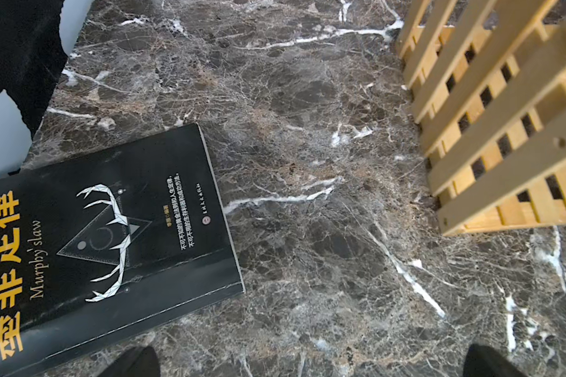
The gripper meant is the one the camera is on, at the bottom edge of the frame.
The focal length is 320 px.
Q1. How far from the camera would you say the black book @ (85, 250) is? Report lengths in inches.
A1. I'd estimate 9.7 inches.

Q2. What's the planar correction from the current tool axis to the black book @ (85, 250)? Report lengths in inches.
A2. Go 6.8 inches left and 2.7 inches down.

